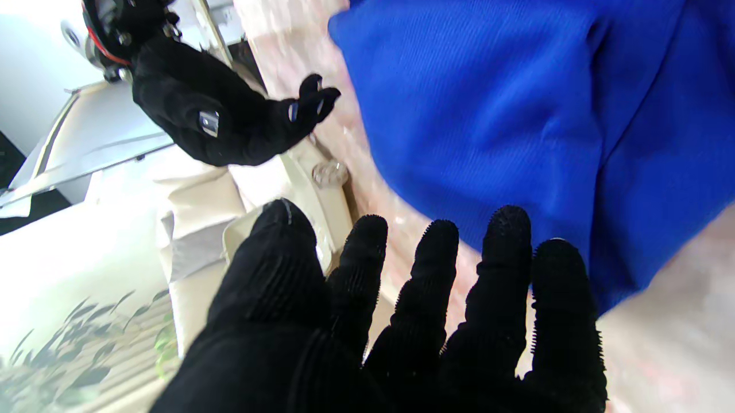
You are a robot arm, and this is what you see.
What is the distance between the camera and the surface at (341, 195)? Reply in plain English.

It's 21.0 in away.

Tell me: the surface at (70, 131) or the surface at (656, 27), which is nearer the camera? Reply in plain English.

I'd say the surface at (656, 27).

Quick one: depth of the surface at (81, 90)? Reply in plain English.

It's 99.7 in away.

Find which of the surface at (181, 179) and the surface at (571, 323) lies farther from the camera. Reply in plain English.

That would be the surface at (181, 179).

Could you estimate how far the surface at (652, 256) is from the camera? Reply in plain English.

It's about 5.1 in away.

